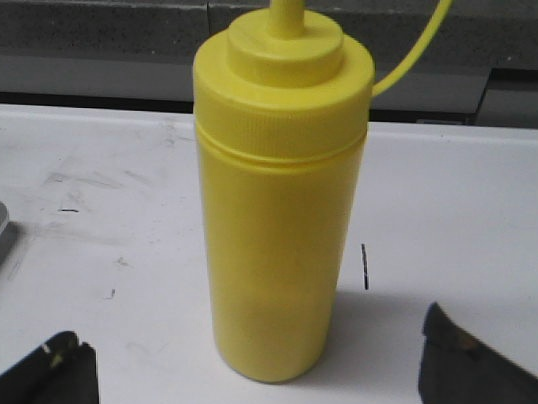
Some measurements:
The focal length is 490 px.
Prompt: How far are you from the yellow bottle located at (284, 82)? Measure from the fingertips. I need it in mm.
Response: 84 mm

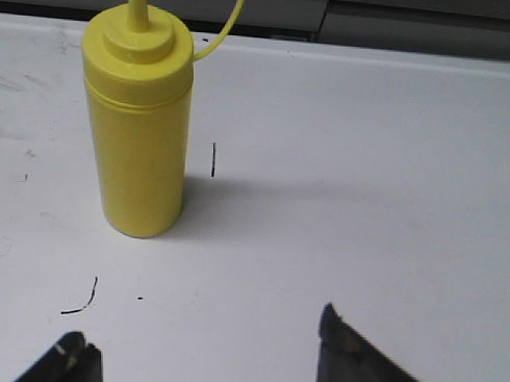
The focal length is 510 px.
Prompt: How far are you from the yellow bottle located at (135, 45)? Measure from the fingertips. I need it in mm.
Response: 195 mm

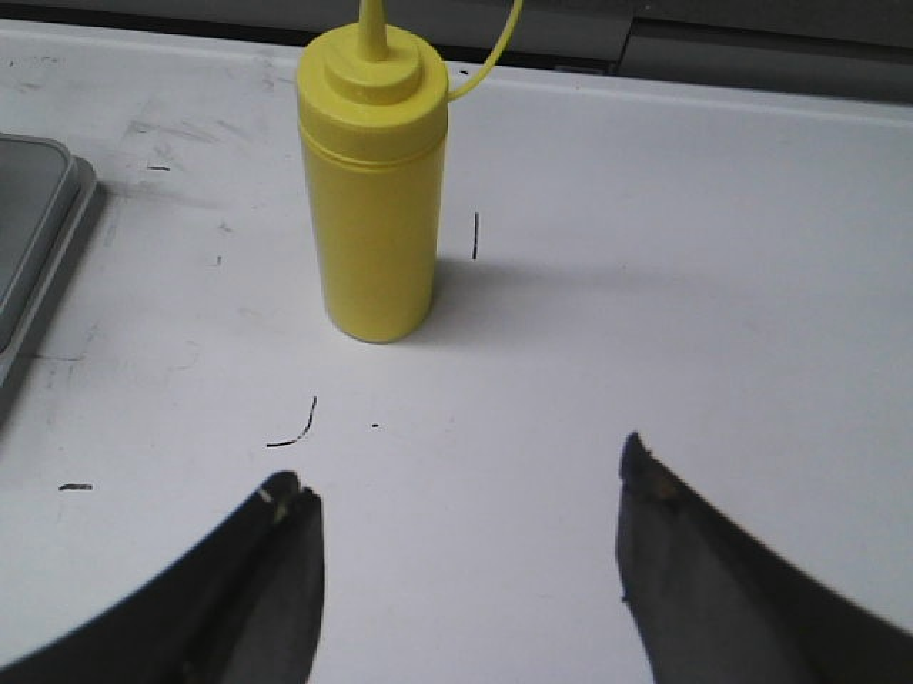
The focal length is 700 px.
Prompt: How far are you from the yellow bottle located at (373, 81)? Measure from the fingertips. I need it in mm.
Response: 195 mm

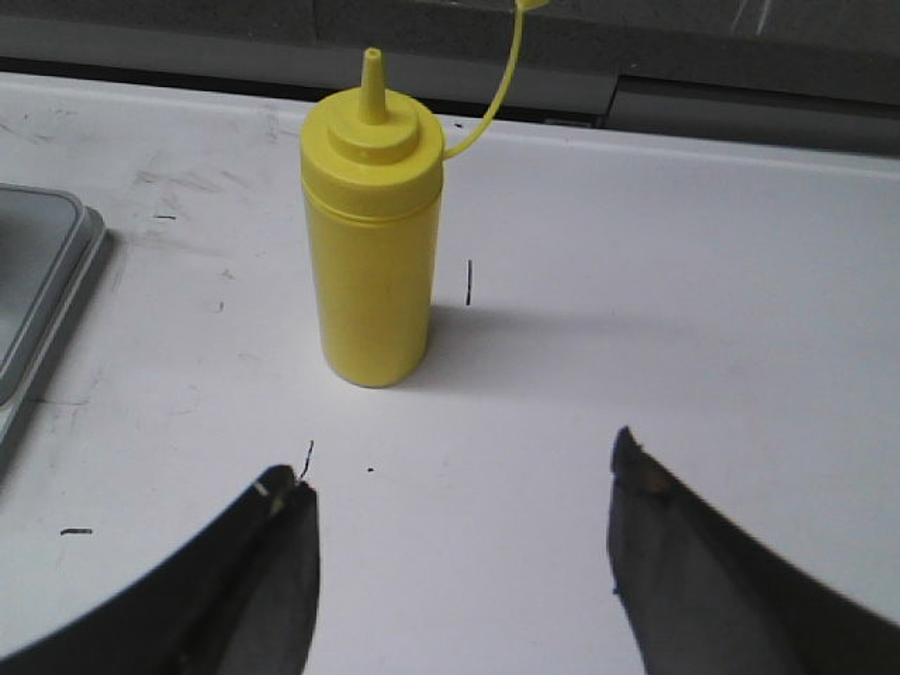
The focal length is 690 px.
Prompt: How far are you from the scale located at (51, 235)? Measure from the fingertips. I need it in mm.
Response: 379 mm

